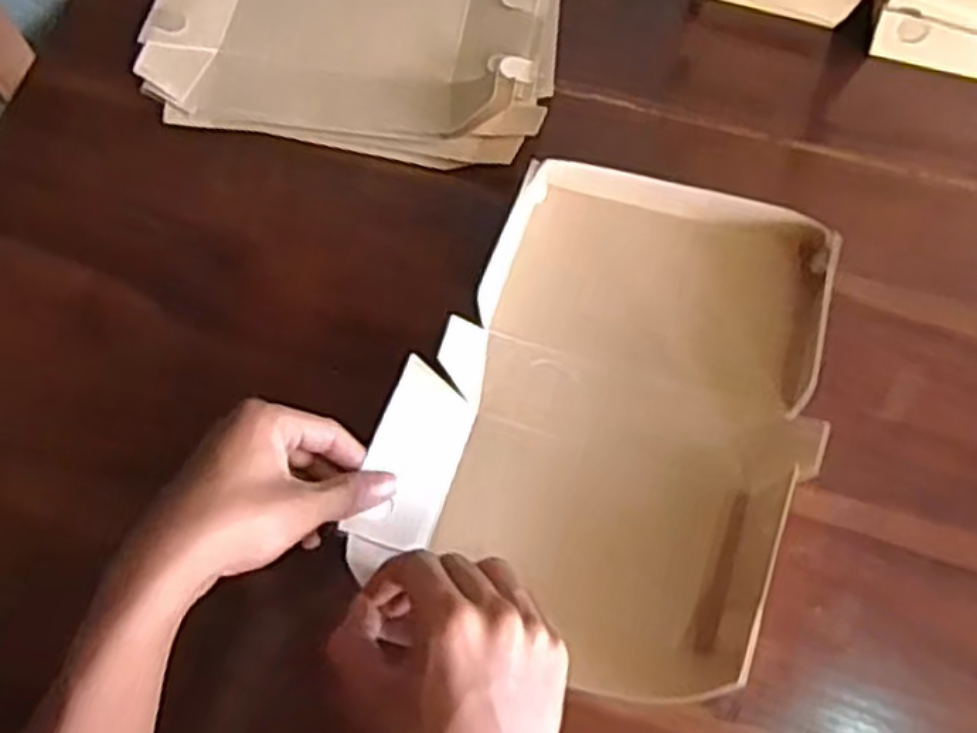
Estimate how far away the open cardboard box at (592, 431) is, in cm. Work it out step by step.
Edge pixels: (742, 196), (571, 687)
Physical size ≈ 29.1 cm
Apparent size = √((742 - 571)² + (687 - 196)²) = 520 px
Focal length ≈ 900 px
Depth = focal length × physical size / apparent size = 900 × 29.1 / 520 = 50.4 cm
